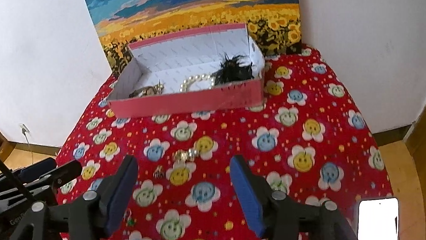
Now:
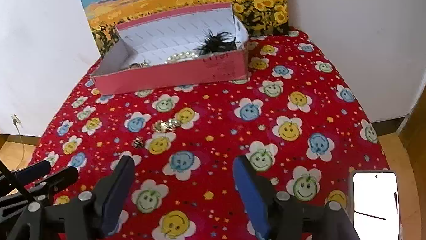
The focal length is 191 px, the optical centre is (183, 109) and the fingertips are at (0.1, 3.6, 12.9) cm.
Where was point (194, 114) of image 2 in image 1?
[213, 143]
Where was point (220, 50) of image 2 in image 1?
[238, 79]
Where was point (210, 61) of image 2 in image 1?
[228, 90]
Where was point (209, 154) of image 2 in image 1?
[229, 186]
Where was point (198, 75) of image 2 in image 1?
[215, 102]
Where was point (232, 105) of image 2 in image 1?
[250, 135]
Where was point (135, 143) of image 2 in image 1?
[156, 173]
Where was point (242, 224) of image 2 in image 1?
out of view
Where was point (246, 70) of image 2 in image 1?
[262, 97]
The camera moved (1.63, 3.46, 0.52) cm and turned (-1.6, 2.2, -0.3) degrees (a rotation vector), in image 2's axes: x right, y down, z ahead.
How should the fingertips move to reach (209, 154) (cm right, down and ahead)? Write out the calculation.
Match in image 1: (229, 186)
Lens distortion: too large to triangulate
Depth ≈ 20.9 cm
Right of the camera ≈ 3.0 cm
Down from the camera ≈ 5.1 cm
From the fingertips = (right, down, depth) − fingertips = (3.0, 5.1, 20.9) − (0.1, 3.6, 12.9) = (2.9, 1.5, 8.0) cm
Is that point where the fingertips would close? no
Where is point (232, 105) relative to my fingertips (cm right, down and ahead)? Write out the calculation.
Match in image 1: (250, 135)
Lens distortion: small
With the camera's turn undone = (250, 135) rotated by (1.6, -2.2, 0.3) degrees = (242, 130)
Parallax in y = 130 − 105 = 25 px
Pixels from centre = 130 − 109 = 21 px
Depth = (focal length × move down − pixels from centre × move ahead) ÷ parallax = (191 × 3.46 − 21 × 0.52) ÷ 25 = (660.86 − 10.92) ÷ 25 = 649.94 ÷ 25 = 26.0 cm
Right of the camera ≈ 6.9 cm
Down from the camera ≈ -0.5 cm
From the fingertips = (right, down, depth) − fingertips = (6.9, -0.5, 26.0) − (0.1, 3.6, 12.9) = (6.8, -4.1, 13.1) cm
Is that point where the fingertips would close? no
